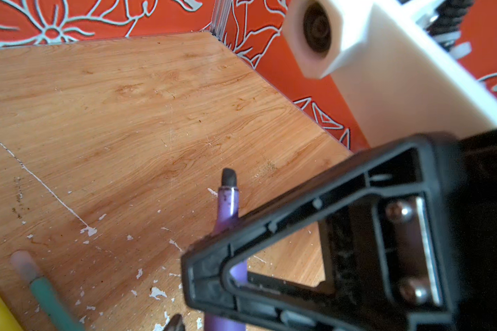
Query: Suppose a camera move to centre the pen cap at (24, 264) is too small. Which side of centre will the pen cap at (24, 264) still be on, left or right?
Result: Left
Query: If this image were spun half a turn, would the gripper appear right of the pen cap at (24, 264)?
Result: No
